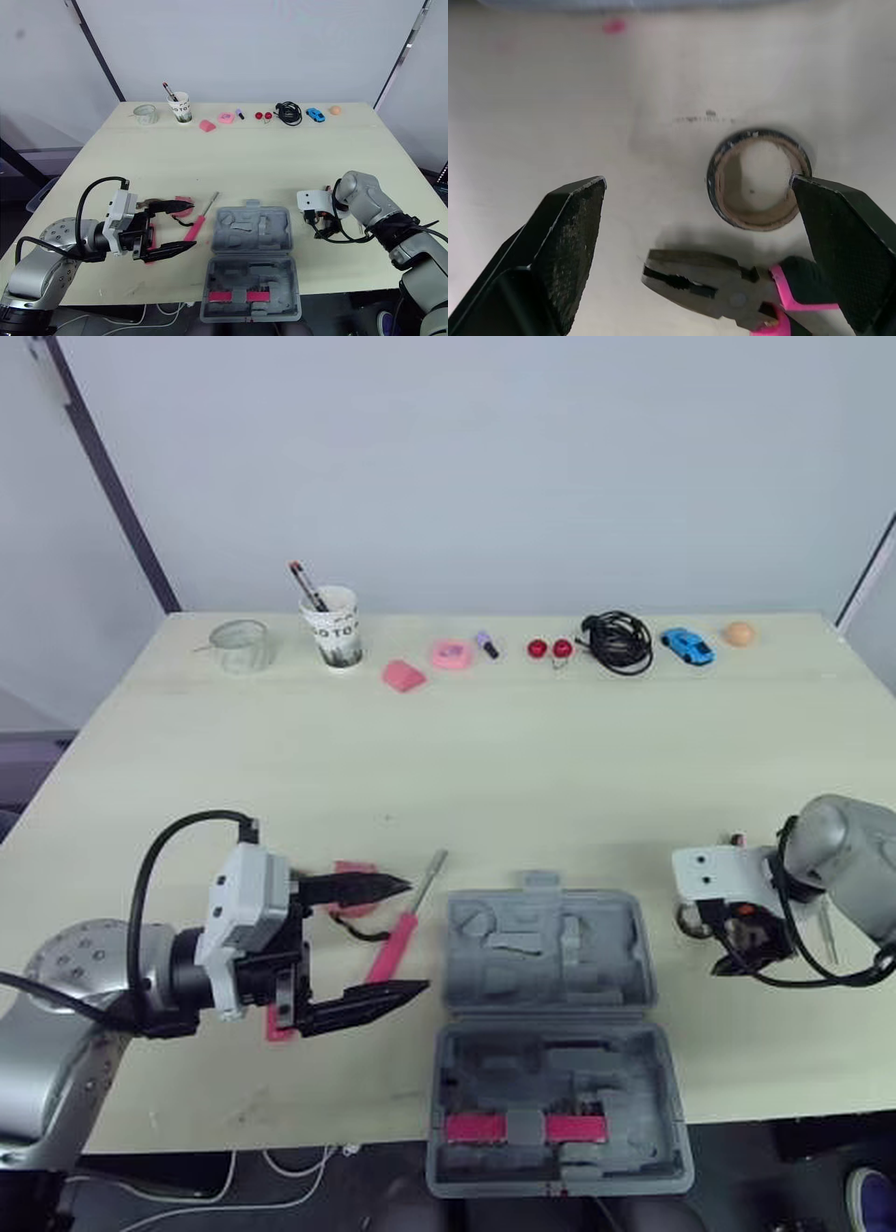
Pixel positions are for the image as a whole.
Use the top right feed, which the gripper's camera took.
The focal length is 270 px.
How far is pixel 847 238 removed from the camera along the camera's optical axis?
0.225 ft

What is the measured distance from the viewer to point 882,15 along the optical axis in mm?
94

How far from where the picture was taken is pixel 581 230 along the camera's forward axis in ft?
0.250

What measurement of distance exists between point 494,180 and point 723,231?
9.8 centimetres

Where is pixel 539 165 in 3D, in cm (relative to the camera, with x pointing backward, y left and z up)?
(-11.0, 5.4, 0.2)

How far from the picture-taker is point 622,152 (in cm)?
10.9

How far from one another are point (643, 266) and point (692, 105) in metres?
0.072

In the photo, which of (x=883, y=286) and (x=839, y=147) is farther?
(x=839, y=147)

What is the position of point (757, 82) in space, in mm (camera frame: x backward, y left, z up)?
(-101, -32, 32)

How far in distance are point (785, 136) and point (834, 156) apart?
22 mm

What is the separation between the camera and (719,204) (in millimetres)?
112

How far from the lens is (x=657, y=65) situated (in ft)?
0.329

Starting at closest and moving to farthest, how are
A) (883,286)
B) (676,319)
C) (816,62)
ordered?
(883,286), (816,62), (676,319)

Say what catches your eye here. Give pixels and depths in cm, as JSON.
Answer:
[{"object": "tape roll", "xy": [751, 219], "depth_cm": 11.4}, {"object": "pliers", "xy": [728, 291], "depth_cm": 11.5}]

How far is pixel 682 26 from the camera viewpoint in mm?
96

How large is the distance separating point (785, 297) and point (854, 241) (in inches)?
2.33

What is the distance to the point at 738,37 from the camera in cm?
9.7
